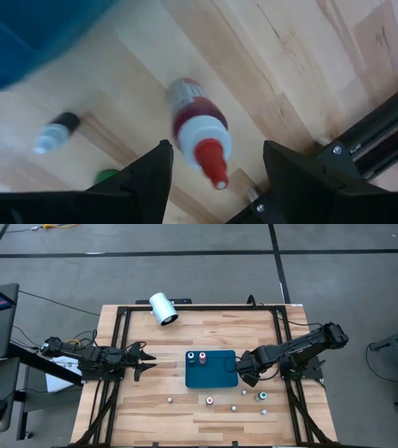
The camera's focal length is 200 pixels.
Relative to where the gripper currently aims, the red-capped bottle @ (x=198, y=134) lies 1 cm left and 1 cm up.
